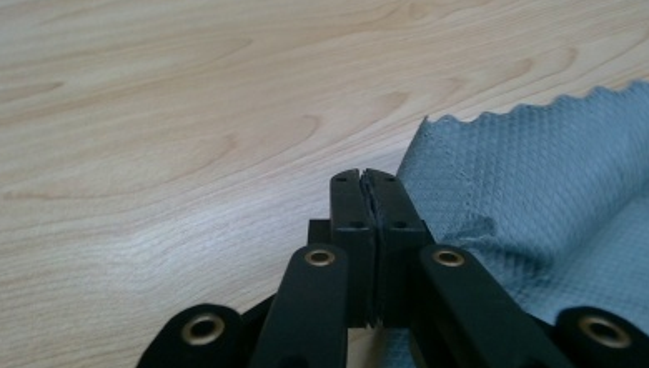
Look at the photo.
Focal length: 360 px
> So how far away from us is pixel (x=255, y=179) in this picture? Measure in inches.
around 6.5 in
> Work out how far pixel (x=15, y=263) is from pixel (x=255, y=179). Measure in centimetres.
around 9.9 cm
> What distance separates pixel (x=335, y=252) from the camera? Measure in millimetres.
around 77 mm
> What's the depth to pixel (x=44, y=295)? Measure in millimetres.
around 137 mm
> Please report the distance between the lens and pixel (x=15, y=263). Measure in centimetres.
around 14.2 cm
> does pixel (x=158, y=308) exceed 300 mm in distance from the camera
no
